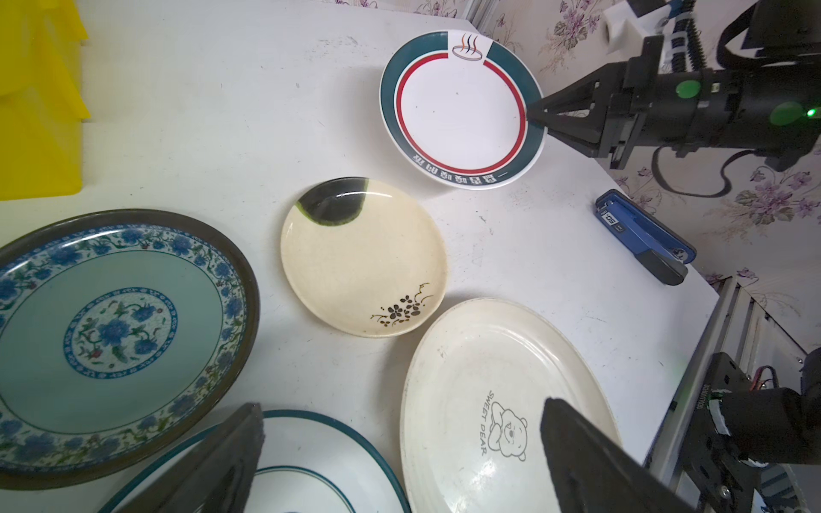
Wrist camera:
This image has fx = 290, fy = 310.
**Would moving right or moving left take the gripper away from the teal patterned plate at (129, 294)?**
Right

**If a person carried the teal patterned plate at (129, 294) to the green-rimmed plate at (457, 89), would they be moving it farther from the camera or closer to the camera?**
Farther

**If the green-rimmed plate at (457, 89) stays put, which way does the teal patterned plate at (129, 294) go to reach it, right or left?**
Right

